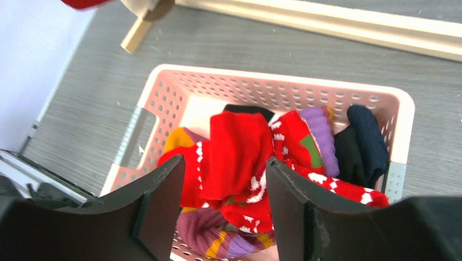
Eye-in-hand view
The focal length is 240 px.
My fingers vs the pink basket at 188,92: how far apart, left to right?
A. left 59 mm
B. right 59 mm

A

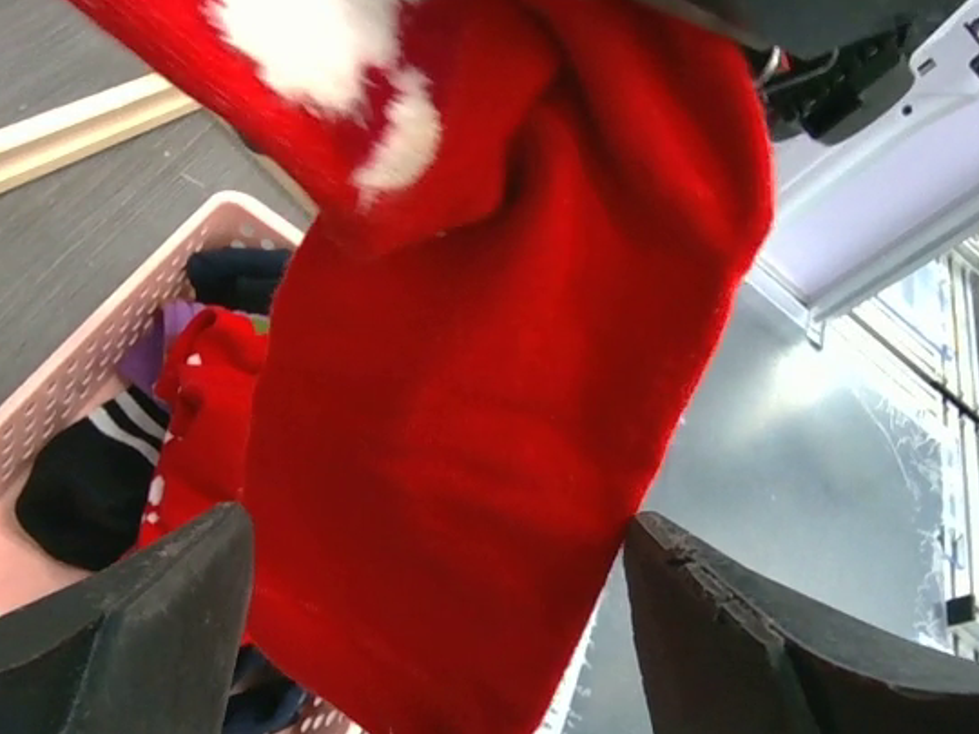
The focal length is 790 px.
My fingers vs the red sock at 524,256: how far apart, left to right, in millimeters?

right 14 mm

